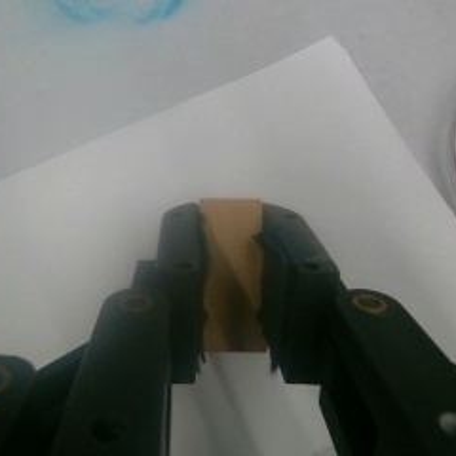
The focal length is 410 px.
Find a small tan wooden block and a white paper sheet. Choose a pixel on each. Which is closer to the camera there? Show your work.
Small tan wooden block: at (230, 285), depth ~ 9.4 cm
White paper sheet: at (78, 219), depth ~ 12.2 cm
Compare the depths: 9.4 < 12.2
Closer to the camera: small tan wooden block
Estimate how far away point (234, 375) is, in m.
0.110
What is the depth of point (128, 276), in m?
0.118
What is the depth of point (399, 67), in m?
0.135
